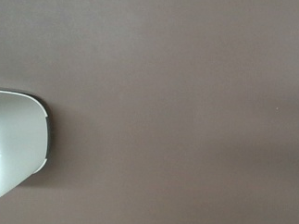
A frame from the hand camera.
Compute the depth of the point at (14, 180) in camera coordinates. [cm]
Approximately 50.8 cm.
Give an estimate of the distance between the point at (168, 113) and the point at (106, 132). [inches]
Just about 4.2 in.
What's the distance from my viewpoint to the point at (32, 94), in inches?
I'd estimate 24.0 in.
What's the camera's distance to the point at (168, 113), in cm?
The point at (168, 113) sits about 59.0 cm away.
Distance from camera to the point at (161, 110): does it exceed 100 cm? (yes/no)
No.
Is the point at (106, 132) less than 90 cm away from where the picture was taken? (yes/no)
Yes.
